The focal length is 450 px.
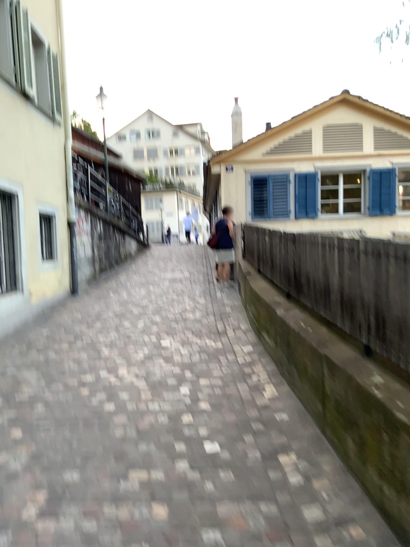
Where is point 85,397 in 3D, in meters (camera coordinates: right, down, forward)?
(-0.92, 1.01, 3.51)

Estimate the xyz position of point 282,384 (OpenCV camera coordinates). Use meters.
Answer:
(0.64, 0.97, 3.74)

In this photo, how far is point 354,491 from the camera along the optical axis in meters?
2.28

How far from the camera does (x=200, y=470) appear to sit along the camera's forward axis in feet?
8.41

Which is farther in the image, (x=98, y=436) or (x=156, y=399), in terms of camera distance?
(x=156, y=399)

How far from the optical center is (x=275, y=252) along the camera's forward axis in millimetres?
4551

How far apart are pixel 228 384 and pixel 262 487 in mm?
1419

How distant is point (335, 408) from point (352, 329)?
0.46 m

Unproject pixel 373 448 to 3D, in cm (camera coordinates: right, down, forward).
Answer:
(78, 83, 208)

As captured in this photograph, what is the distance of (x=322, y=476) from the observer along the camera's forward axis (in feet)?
8.05

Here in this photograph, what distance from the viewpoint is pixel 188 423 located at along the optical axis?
313cm

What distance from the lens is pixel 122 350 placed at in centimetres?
473

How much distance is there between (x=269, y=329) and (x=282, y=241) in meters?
0.86

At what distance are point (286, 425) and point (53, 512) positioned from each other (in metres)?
1.56

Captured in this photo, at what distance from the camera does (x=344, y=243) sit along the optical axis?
274 centimetres

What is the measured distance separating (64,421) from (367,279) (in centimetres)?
220

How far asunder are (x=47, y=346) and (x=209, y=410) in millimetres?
2394

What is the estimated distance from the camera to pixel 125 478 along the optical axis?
2.47m

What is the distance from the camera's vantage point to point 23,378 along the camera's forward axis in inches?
154
